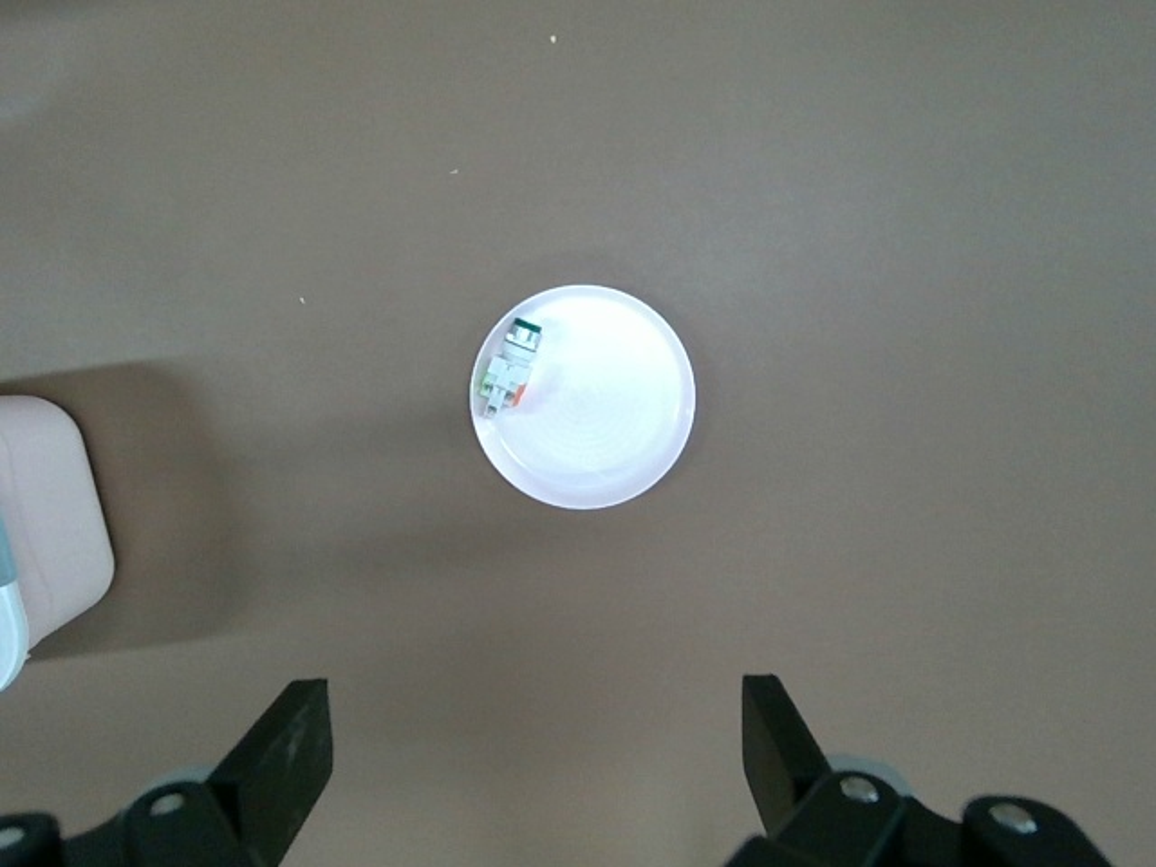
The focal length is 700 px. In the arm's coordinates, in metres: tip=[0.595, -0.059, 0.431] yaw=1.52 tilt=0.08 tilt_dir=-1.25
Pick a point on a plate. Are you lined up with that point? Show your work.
Plate: at (600, 423)
Where the gripper would land: (600, 433)
Offset right in the picture ≈ 0.000 m
Offset up in the picture ≈ 0.008 m
Picture right, in the arm's axes = (cos(yaw), sin(yaw)) = (cos(1.52), sin(1.52)) = (0.051, 0.999)
Picture up, in the arm's axes = (-sin(yaw), cos(yaw)) = (-0.999, 0.051)
Move = offset right × picture right + offset up × picture up = 0.000 × (0.051, 0.999) + 0.008 × (-0.999, 0.051) = (-0.008, 0.000) m
Target = tip + move = (0.595, -0.059) + (-0.008, 0.000) = (0.587, -0.059) m
Length of the move = √((-0.008)² + 0.000²) = 0.008 m
Lined up (within 0.02 m)? 0.008 < 0.02, so yes
